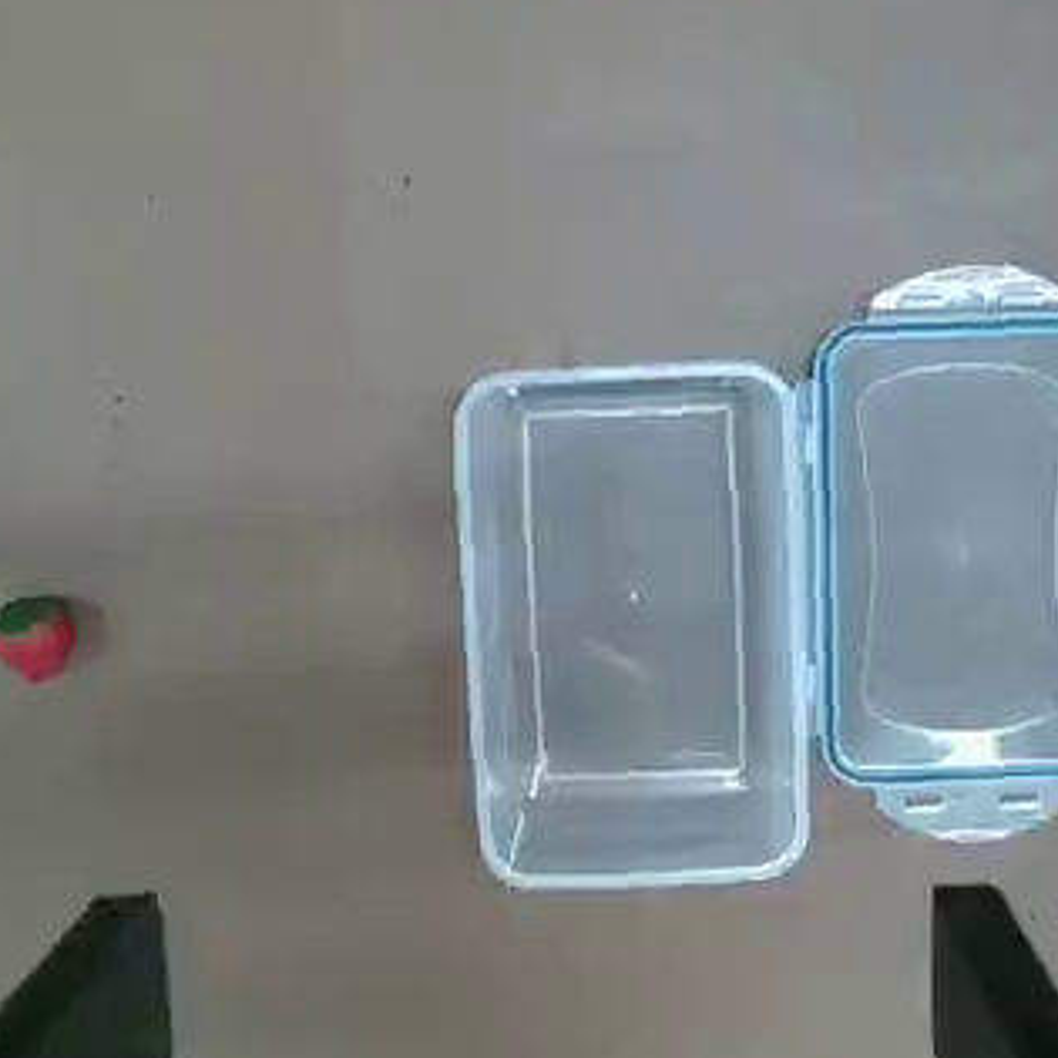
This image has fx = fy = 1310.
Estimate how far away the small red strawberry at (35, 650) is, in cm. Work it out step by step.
Physical span ≈ 3.7 cm
Edges: (35, 596), (35, 683)
Apparent span = 683 - 596 = 87 px
Depth = focal length * physical span / apparent span = 1310 * 3.7 / 87 = 55.7 cm
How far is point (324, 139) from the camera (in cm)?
54.5
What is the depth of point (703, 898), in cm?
57.7
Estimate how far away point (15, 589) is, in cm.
56.4
